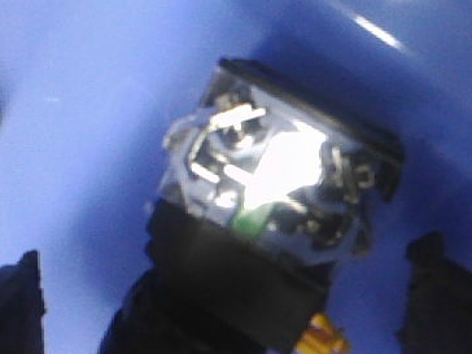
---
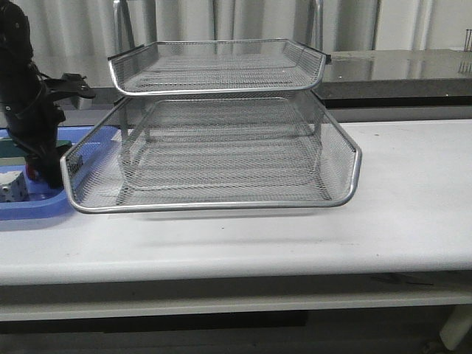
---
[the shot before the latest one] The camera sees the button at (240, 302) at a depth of 104 mm.
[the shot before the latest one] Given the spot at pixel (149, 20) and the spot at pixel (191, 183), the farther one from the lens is the spot at pixel (149, 20).
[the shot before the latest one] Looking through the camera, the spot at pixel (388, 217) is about 126 mm away.
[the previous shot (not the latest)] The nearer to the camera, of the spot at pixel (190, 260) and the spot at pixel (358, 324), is the spot at pixel (190, 260).
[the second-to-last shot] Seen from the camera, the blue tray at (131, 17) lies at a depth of 129 mm.
